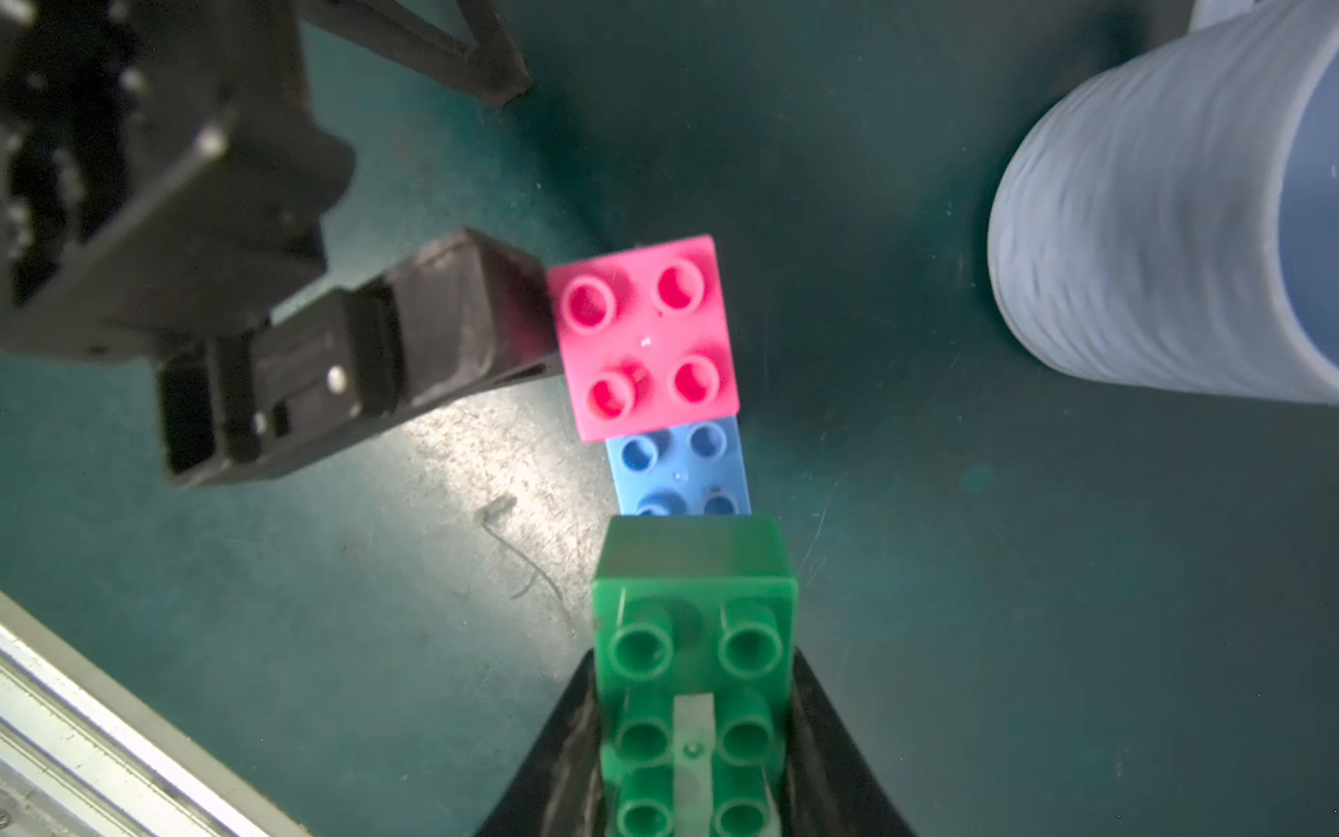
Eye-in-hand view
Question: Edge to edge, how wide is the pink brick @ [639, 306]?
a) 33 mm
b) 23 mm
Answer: a)

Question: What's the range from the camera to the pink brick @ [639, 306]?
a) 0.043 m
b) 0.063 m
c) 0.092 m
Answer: c)

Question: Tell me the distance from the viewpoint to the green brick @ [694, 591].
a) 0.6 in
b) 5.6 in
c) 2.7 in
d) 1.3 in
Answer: c)

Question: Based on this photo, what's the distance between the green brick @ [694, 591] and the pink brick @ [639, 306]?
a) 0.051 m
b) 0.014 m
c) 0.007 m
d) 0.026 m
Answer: a)

